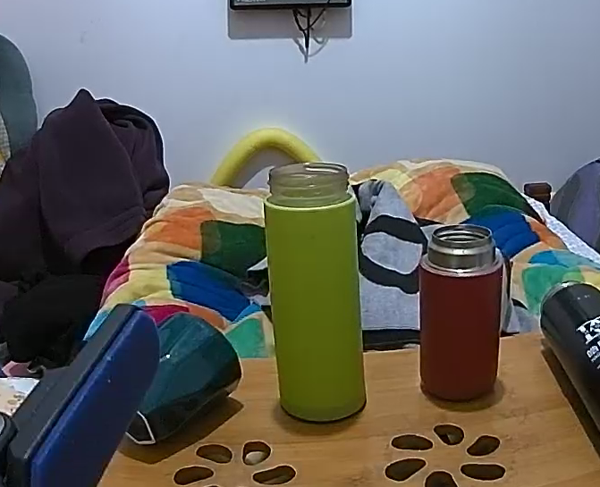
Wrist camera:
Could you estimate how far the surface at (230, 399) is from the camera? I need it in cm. approx. 42.6 centimeters
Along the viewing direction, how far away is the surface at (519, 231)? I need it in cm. approx. 92.6 centimeters
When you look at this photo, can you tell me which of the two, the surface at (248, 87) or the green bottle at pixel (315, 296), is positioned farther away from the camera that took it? the surface at (248, 87)
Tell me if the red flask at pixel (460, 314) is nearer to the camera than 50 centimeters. yes
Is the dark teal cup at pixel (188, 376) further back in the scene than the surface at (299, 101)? no
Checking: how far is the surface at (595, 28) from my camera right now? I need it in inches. approx. 69.8 inches
